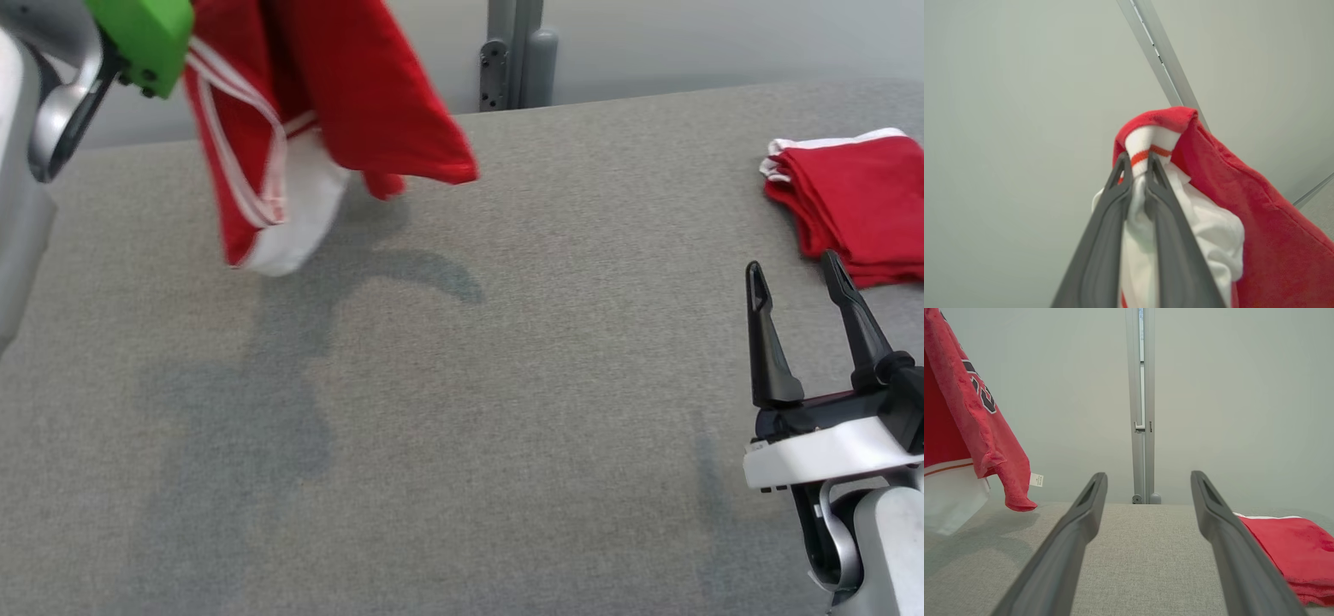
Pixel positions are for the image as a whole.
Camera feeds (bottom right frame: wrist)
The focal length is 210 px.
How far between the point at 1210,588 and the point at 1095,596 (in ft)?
0.477

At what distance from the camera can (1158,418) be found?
0.678 meters

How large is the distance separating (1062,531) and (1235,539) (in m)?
0.059

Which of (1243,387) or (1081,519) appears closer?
(1081,519)

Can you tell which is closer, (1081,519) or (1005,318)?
(1081,519)

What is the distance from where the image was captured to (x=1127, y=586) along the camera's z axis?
0.871 feet

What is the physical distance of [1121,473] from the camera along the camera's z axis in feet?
2.470

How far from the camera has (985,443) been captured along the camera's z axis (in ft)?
0.877

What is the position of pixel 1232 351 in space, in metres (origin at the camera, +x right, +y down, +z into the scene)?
(0.296, -0.316, 0.579)

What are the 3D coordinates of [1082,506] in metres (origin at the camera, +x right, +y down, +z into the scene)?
(-0.019, 0.019, 0.088)

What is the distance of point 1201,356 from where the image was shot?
59.8cm

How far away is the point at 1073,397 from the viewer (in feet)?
2.258

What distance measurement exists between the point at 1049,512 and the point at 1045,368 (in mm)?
465

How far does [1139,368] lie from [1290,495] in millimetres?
656

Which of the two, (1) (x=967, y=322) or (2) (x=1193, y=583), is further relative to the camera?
(1) (x=967, y=322)

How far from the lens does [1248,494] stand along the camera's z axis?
70.5 cm

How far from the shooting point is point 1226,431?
65.2 centimetres
